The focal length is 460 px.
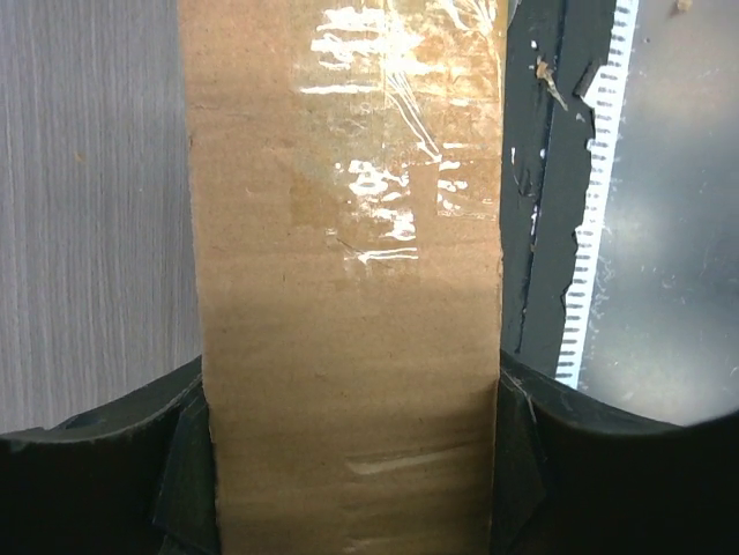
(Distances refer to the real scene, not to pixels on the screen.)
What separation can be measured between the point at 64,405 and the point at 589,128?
47.1cm

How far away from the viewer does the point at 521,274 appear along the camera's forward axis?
1.292ft

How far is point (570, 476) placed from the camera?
66 millimetres

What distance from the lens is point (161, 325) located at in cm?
33.6

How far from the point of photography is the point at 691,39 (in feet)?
1.291

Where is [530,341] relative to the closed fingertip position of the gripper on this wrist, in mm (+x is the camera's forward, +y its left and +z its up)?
(255, -146, -37)

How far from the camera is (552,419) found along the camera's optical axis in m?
0.074

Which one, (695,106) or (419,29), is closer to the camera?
(419,29)

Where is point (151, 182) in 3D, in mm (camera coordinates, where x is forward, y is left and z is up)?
(319, 155, 69)

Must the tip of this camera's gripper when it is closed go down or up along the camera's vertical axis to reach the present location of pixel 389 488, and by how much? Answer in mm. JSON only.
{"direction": "down", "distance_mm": 26}

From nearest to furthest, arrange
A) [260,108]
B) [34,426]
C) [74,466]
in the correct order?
[74,466] < [260,108] < [34,426]

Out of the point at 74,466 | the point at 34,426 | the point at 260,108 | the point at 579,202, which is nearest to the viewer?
the point at 74,466

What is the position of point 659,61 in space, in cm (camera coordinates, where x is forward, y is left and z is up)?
(39.0, -25.2, 19.0)

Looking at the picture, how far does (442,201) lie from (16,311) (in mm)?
345

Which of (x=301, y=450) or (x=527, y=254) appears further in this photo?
(x=527, y=254)

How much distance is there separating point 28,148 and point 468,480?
34.5 cm

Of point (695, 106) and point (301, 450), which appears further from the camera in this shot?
point (695, 106)

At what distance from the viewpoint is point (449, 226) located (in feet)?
0.303

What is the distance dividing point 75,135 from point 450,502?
33.2cm

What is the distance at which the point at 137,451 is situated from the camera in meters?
0.065

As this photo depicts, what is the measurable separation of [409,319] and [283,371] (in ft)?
0.089

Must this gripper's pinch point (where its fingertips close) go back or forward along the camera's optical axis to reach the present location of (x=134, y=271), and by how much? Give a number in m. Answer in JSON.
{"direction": "forward", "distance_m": 0.176}

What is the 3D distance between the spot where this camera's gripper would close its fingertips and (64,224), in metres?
0.270

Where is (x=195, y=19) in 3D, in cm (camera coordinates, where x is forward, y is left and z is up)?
(8.1, 3.2, 4.7)

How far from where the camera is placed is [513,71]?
363 millimetres

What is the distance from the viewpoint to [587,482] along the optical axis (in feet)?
0.200

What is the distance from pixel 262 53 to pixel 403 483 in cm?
9.0
